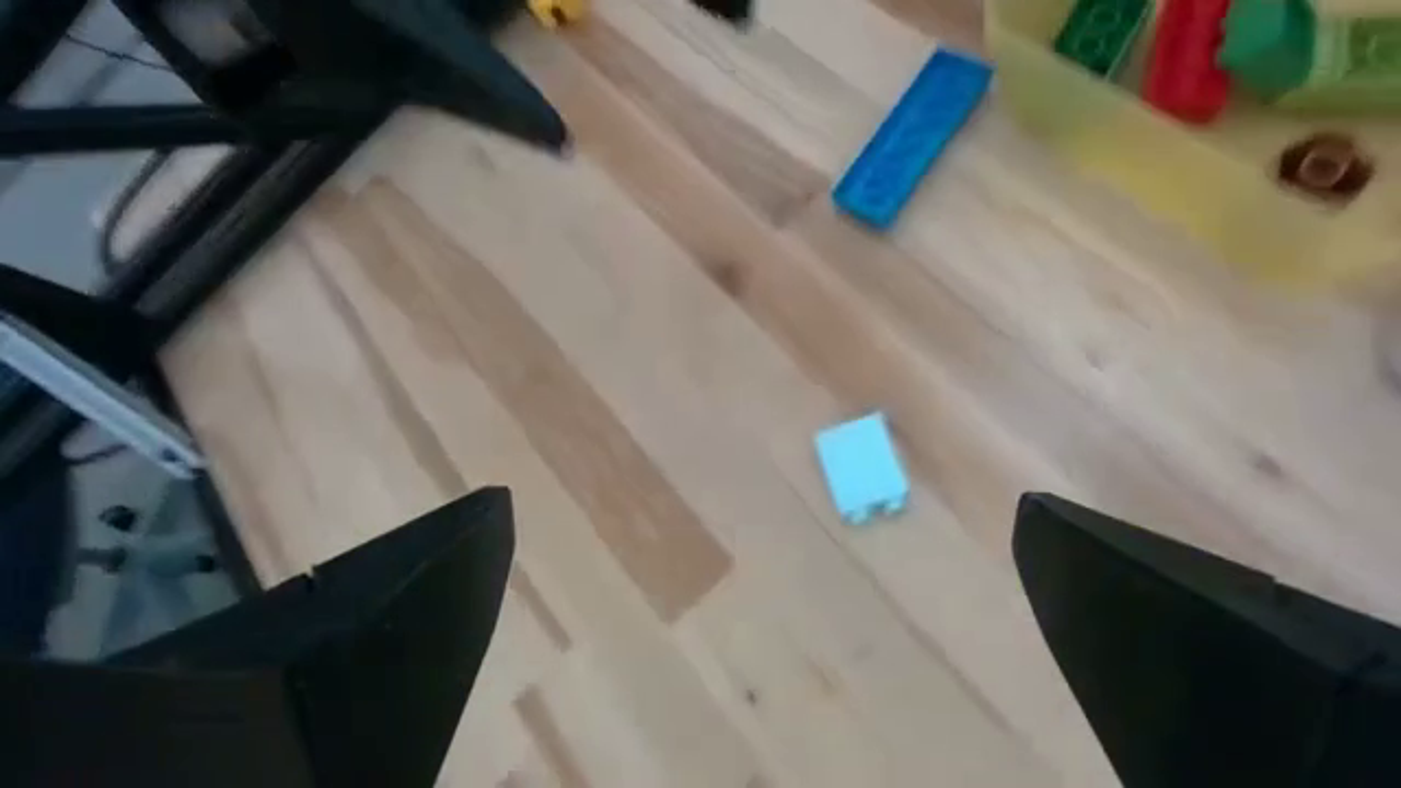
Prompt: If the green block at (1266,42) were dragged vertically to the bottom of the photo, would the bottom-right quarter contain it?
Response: yes

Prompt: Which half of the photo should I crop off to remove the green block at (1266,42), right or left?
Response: right

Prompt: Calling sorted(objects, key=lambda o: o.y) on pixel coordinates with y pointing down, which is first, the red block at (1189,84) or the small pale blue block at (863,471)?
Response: the red block

